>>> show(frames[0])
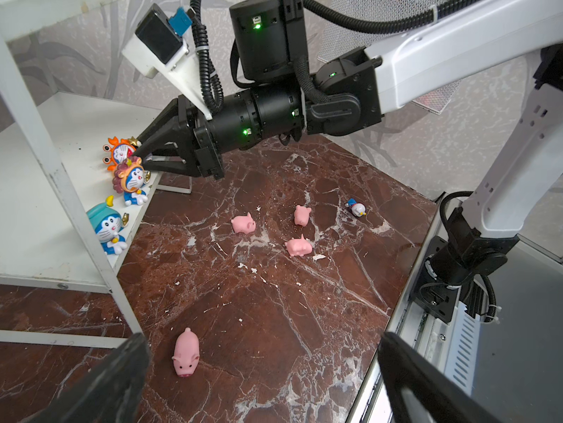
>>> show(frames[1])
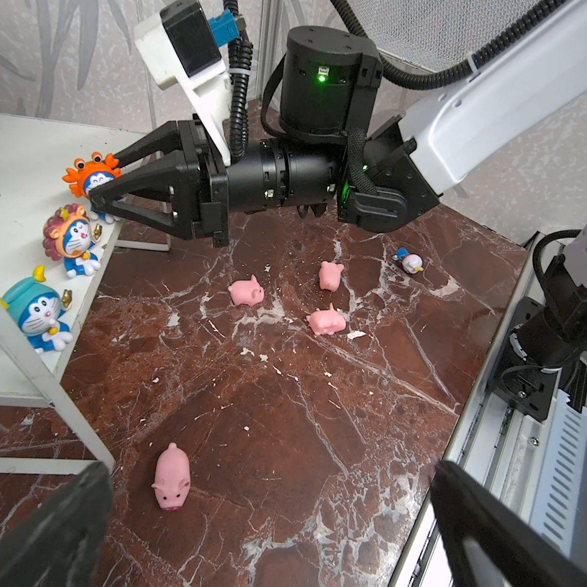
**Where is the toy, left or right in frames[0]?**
Left

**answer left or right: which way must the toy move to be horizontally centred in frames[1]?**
Right

